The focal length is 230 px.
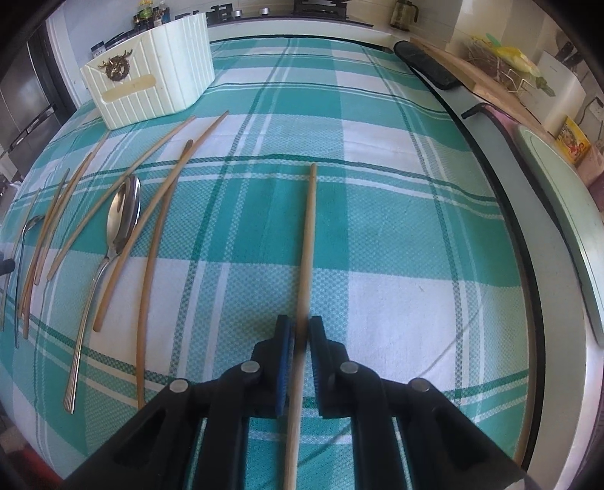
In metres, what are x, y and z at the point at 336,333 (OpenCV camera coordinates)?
(0.022, 0.041, 0.126)

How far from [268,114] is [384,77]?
0.835 feet

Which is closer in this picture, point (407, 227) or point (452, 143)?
point (407, 227)

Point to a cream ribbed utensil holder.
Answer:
(151, 86)

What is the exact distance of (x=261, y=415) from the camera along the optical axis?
0.062 metres

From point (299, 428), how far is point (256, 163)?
0.189 meters

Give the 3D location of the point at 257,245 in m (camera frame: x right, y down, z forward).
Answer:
(-0.026, -0.010, 0.146)

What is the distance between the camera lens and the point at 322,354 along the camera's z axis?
8.2cm

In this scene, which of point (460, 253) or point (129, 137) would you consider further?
point (129, 137)

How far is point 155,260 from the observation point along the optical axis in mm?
140

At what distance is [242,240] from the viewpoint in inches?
5.82

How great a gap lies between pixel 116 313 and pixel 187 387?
110mm

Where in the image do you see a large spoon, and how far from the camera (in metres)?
[122, 214], 0.136 metres

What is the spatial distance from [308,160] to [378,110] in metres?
0.141

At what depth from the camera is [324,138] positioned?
0.193m

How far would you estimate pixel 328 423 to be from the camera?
0.104 m

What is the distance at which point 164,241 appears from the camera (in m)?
0.147

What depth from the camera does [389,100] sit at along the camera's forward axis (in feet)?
0.792

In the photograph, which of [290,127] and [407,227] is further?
[290,127]
